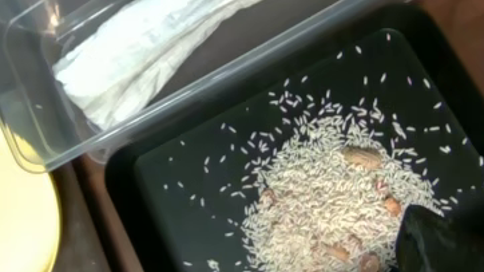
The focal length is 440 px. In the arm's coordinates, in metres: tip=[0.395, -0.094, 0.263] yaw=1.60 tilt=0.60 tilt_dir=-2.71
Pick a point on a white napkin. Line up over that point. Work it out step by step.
White napkin: pixel (115, 71)
Going straight down, the gripper lands at: (264, 167)
Offset right in the picture ≈ -0.114 m
Offset up in the picture ≈ 0.075 m
Picture right, in the arm's axes = (cos(yaw), sin(yaw)) = (cos(1.60), sin(1.60)) = (-0.029, 1.000)
Picture up, in the arm's axes = (-sin(yaw), cos(yaw)) = (-1.000, -0.029)
Move = offset right · picture right + offset up · picture up = -0.114 · (-0.029, 1.000) + 0.075 · (-1.000, -0.029) = (-0.072, -0.116) m
New position = tip + move = (0.395, -0.094) + (-0.072, -0.116) = (0.323, -0.210) m
Distance to move = √((-0.072)² + (-0.116)²) = 0.137 m
Lined up to begin with (within 0.02 m)? 0.137 ≥ 0.02, so no
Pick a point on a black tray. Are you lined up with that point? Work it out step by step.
Black tray: pixel (405, 51)
Going straight down, the gripper lands at: (264, 167)
Offset right in the picture ≈ 0.109 m
Offset up in the picture ≈ 0.090 m
Picture right, in the arm's axes = (cos(yaw), sin(yaw)) = (cos(1.60), sin(1.60)) = (-0.029, 1.000)
Picture up, in the arm's axes = (-sin(yaw), cos(yaw)) = (-1.000, -0.029)
Move = offset right · picture right + offset up · picture up = 0.109 · (-0.029, 1.000) + 0.090 · (-1.000, -0.029) = (-0.093, 0.106) m
New position = tip + move = (0.395, -0.094) + (-0.093, 0.106) = (0.302, 0.012) m
Distance to move = √((-0.093)² + 0.106²) = 0.141 m
Lined up (within 0.02 m)? 0.141 ≥ 0.02, so no
